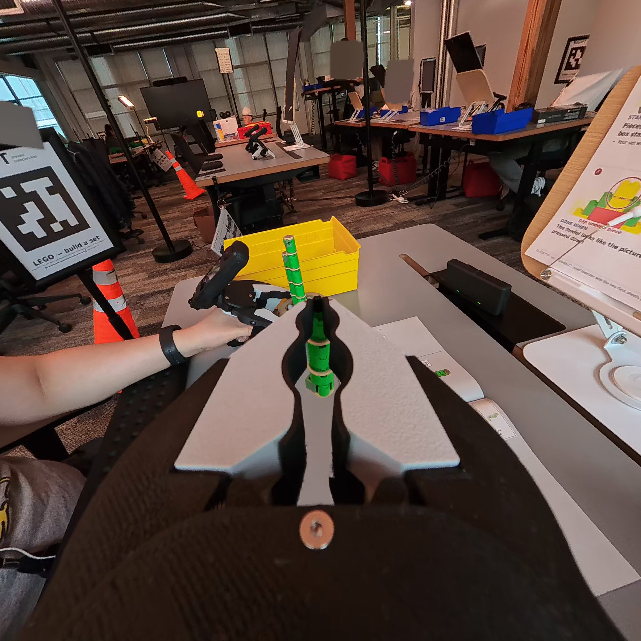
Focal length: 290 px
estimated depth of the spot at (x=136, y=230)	369.4 cm
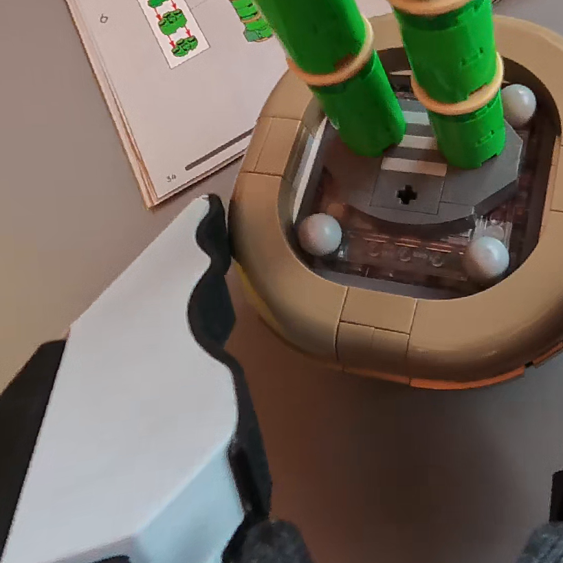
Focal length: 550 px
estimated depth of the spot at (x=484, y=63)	8.9 cm
